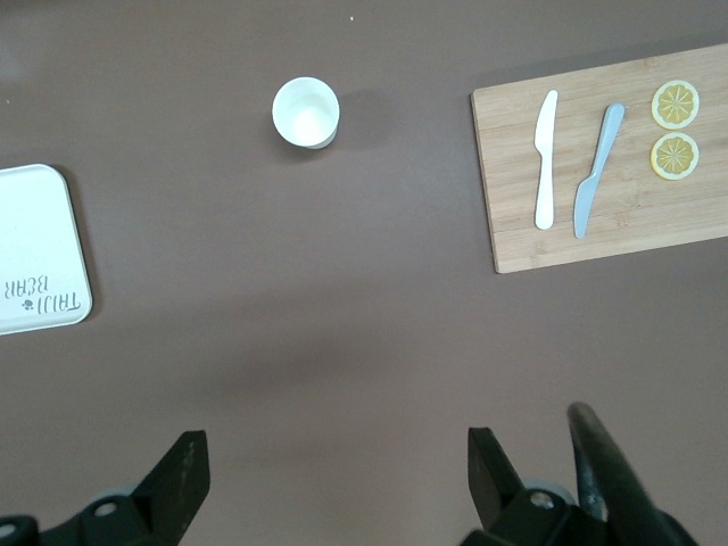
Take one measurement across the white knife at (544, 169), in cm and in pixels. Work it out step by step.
Physical size ≈ 16.8 cm
Edge pixels: (542, 229), (547, 95)
Apparent size = √((547 − 542)² + (229 − 95)²) = 134 px
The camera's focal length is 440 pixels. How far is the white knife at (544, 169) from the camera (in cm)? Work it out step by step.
Depth = focal length × physical size ÷ apparent size = 440 × 16.8 ÷ 134 = 55.2 cm
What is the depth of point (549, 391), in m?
0.60
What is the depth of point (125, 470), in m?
0.64
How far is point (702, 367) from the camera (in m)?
0.59
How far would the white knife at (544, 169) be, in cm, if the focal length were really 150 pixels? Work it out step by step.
Depth = focal length × physical size ÷ apparent size = 150 × 16.8 ÷ 134 = 18.8 cm
